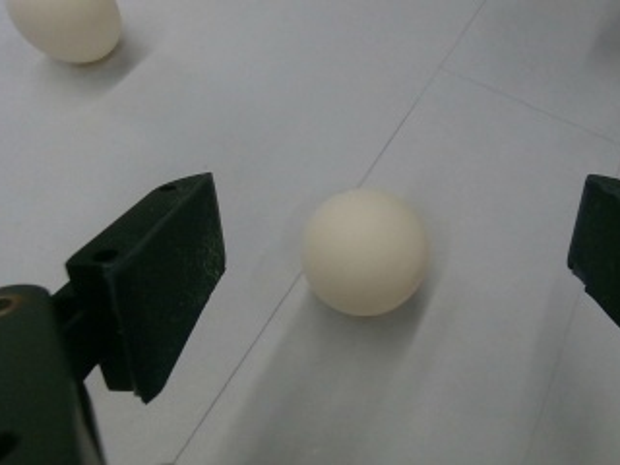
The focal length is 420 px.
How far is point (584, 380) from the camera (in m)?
0.139
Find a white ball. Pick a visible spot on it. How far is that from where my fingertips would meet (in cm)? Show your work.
Where the fingertips would meet: pixel (388, 214), depth ≈ 10.8 cm
White ball: pixel (365, 237), depth ≈ 11.8 cm
Forward = object depth - fingertip depth = 11.8 - 10.8 = 1.0 cm
Right of the fingertips ≈ -0.6 cm
Down from the fingertips ≈ 0.6 cm
Distance = √(forward² + right² + down²) = √(1.0² + (-0.6)² + 0.6²) = 1.3 cm
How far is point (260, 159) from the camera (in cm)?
17.3
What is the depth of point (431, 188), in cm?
17.1
